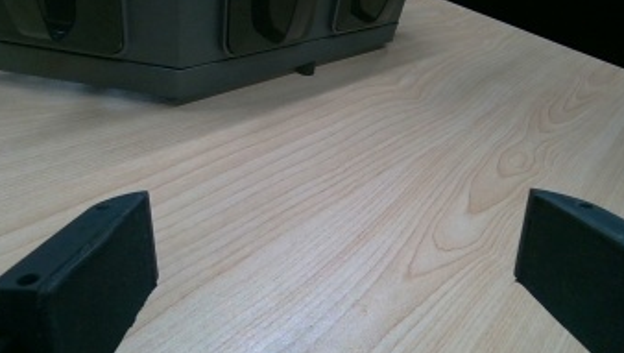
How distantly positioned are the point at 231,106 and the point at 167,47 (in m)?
0.073

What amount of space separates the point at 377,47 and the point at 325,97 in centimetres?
15.9

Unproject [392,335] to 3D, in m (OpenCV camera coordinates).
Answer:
(0.036, 0.072, 0.182)

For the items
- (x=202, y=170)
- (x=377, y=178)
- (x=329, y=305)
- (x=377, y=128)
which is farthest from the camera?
(x=377, y=128)

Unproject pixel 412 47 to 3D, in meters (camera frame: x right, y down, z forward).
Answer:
(0.124, -0.160, 0.507)

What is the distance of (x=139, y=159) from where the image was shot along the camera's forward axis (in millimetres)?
245

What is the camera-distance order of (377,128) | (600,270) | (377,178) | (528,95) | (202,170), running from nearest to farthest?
(600,270) → (202,170) → (377,178) → (377,128) → (528,95)

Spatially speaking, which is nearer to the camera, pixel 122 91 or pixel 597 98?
pixel 122 91

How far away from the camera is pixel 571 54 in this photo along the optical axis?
58.8 centimetres

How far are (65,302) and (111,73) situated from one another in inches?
10.00

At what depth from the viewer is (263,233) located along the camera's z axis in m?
0.216

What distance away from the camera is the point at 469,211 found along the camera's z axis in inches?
10.55

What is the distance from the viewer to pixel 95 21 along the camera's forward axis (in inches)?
9.66

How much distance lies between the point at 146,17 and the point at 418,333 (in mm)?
239

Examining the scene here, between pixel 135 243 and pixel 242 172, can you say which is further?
pixel 242 172

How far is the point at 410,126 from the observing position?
0.346 meters

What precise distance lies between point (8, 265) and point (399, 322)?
0.583 feet

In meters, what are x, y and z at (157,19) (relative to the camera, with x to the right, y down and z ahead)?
(-0.097, -0.099, 0.249)

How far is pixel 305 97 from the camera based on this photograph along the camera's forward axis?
13.97 inches

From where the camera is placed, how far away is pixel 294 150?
285 mm

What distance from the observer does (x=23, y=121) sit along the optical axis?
0.252 meters

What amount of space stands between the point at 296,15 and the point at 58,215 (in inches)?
8.62

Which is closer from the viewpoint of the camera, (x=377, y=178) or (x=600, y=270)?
(x=600, y=270)
